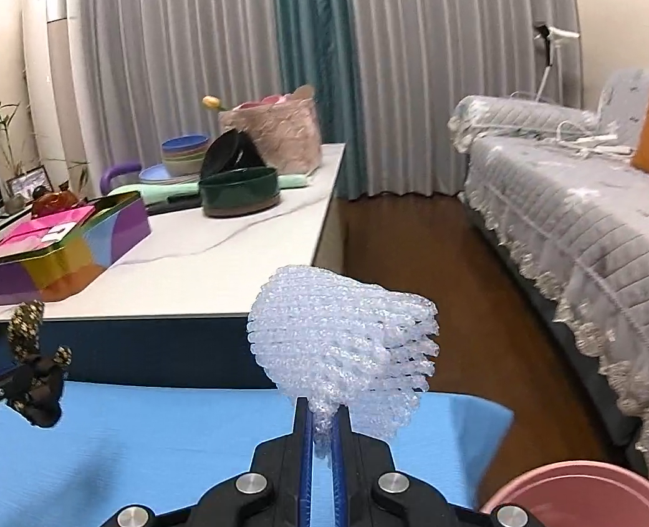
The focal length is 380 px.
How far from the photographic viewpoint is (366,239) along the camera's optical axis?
1.576m

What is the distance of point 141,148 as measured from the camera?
209.6 cm

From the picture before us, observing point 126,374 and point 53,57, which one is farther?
point 53,57

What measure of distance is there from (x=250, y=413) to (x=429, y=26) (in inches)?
82.30

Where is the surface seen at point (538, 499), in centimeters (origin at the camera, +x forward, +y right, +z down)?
(28.1, 21.5, 22.4)

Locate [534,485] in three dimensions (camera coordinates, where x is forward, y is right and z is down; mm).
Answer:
(277, 202, 202)

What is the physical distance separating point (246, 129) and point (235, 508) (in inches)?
33.47

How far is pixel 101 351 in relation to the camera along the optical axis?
375mm

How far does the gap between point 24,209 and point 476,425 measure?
75.38 inches

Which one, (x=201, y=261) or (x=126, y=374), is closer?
(x=126, y=374)

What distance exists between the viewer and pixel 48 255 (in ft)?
1.242

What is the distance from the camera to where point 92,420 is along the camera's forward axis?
340 millimetres

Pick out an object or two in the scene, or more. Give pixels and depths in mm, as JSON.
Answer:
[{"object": "mat", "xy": [134, 456], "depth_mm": 299}]

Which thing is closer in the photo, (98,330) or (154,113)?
(98,330)

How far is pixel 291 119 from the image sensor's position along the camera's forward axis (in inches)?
32.06

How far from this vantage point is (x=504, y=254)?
3.782ft

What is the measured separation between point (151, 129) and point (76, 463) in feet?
7.166

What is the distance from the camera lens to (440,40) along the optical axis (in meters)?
1.753
